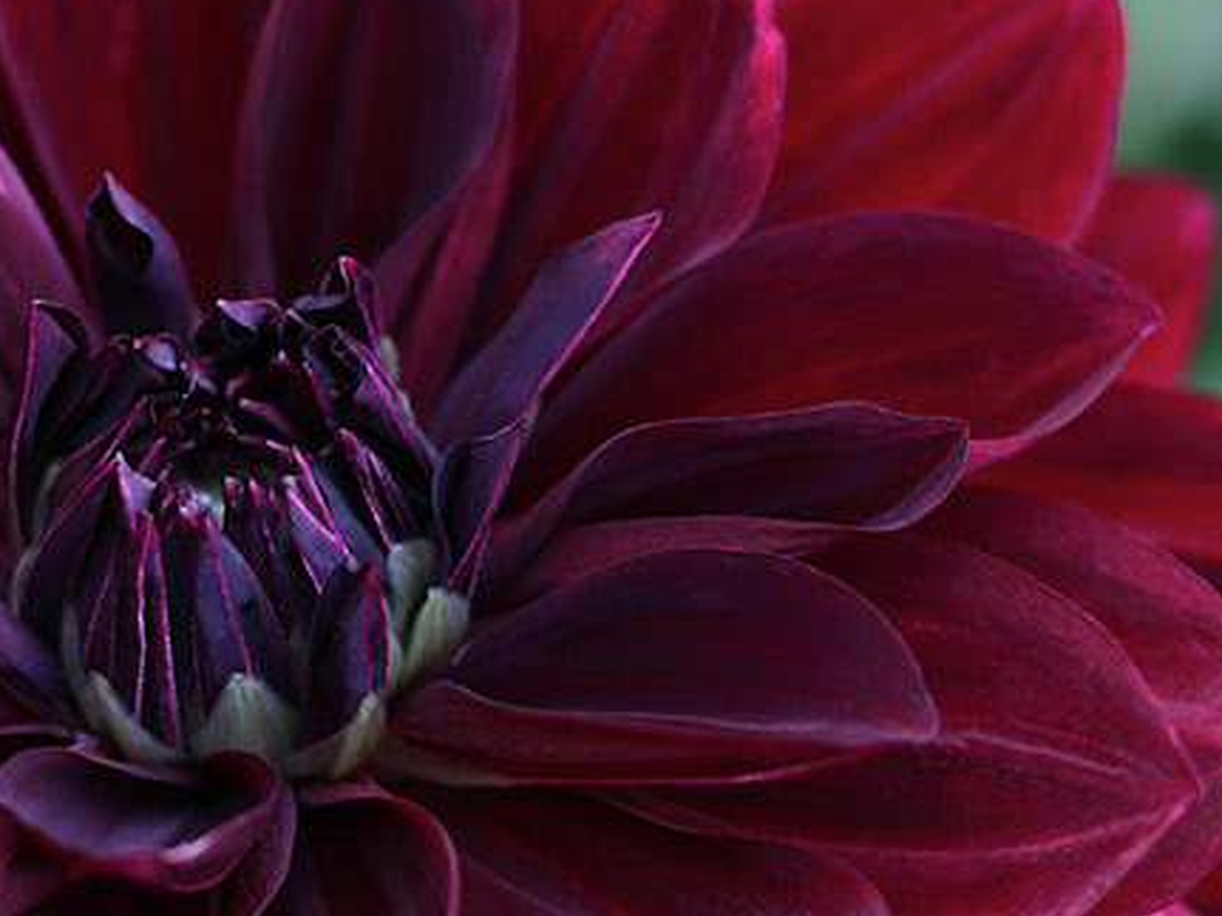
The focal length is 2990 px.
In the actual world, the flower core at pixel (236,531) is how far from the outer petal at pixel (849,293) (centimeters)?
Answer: I get 4.4 cm.
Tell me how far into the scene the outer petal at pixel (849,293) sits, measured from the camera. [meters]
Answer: Depth: 0.200 m.
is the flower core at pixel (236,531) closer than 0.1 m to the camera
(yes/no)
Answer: No
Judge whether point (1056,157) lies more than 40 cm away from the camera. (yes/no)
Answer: No
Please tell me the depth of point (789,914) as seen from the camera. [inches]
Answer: 6.9 in from the camera.
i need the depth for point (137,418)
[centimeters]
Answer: Depth: 19.6 cm.
